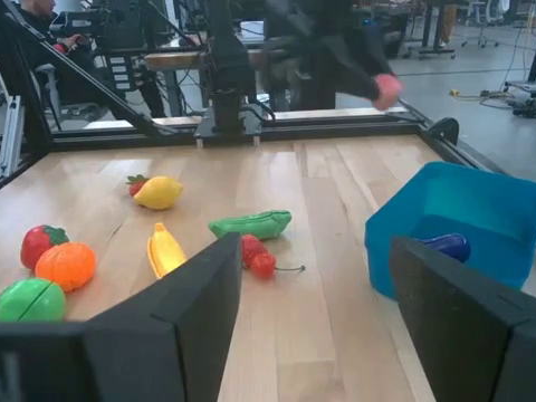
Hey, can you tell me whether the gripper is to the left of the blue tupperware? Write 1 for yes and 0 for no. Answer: 1
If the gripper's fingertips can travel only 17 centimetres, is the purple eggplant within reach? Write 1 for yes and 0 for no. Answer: 0
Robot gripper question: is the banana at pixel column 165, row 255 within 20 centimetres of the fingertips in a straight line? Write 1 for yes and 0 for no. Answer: 0
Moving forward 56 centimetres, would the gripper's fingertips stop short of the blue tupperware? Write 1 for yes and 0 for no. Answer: 0
